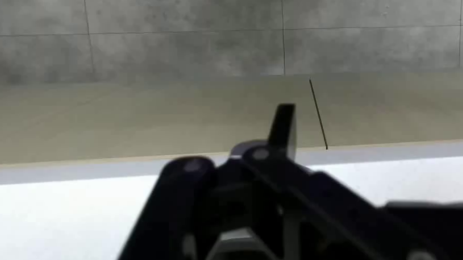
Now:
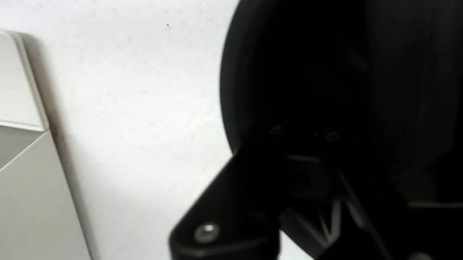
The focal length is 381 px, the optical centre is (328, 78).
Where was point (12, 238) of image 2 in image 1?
out of view
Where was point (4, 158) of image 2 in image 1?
out of view
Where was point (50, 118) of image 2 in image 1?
out of view
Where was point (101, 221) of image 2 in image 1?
out of view
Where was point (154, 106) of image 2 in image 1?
out of view
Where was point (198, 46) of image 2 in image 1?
out of view
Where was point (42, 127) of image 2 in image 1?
out of view
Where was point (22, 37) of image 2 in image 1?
out of view
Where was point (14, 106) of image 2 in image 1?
out of view
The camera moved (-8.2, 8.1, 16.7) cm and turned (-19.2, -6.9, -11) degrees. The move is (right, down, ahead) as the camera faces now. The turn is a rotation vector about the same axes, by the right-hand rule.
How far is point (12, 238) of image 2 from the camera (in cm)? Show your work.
Same point in image 1: out of view, so can't triangulate
Depth by eye: about 33.8 cm
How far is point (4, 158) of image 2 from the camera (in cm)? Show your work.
Same point in image 1: out of view, so can't triangulate
Depth by eye: about 32.7 cm
